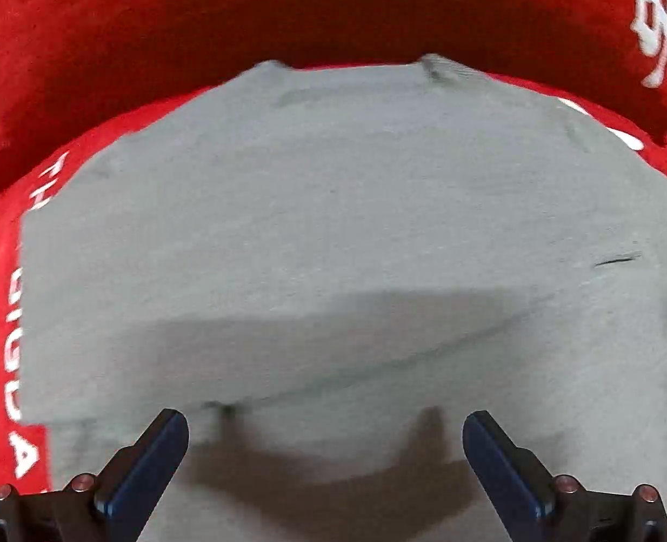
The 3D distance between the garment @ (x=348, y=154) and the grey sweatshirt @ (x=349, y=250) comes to 6 cm.
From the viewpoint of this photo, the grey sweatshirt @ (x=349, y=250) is 15 cm away.
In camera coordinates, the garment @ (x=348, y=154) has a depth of 17 cm.
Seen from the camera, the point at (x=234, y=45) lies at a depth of 18 cm.
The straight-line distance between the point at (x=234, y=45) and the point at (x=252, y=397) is 22 cm.
